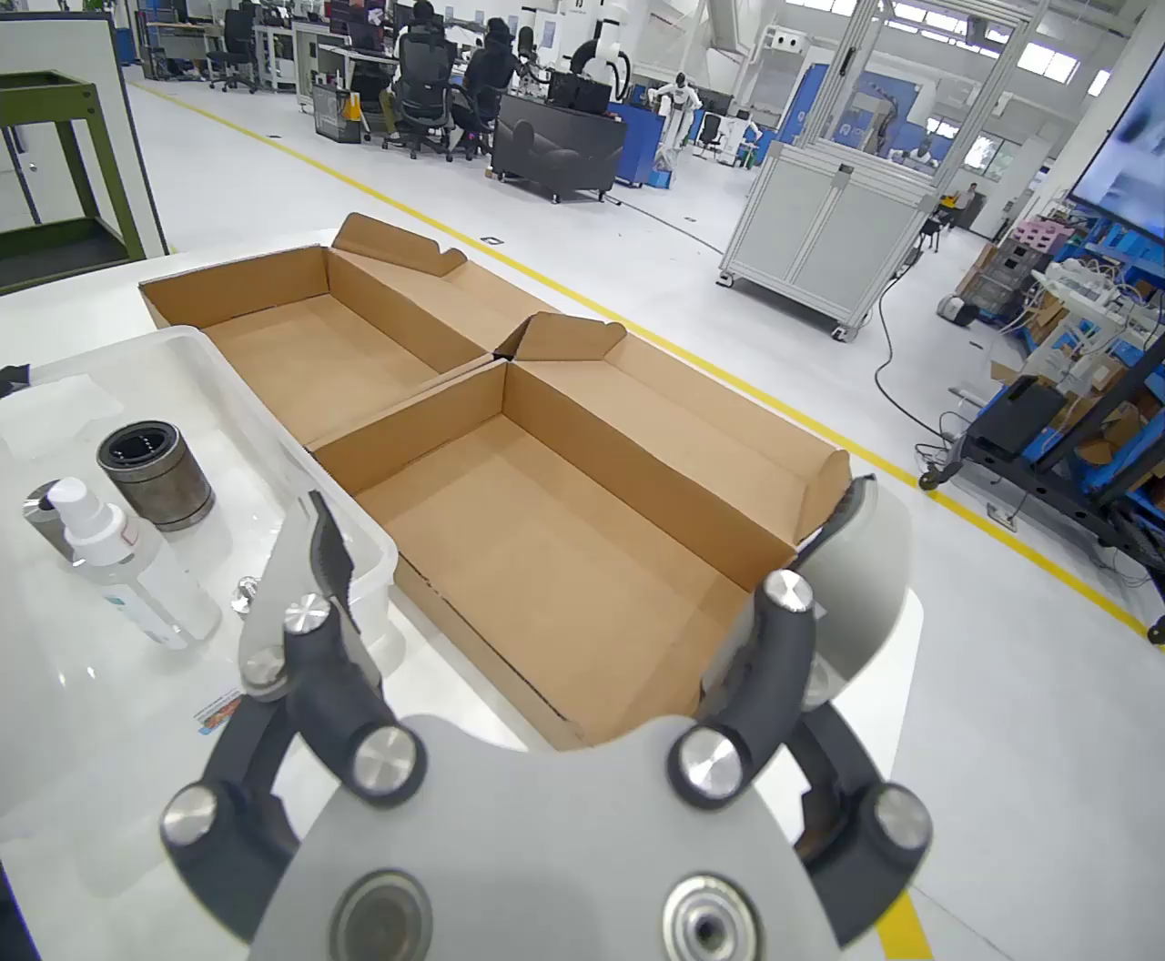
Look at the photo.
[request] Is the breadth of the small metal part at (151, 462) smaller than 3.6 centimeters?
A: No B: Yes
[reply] A
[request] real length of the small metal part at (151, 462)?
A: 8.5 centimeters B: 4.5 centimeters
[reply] A
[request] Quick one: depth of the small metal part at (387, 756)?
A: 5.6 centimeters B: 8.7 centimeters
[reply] A
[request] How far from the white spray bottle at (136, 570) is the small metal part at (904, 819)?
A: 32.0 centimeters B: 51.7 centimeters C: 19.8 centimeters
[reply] A
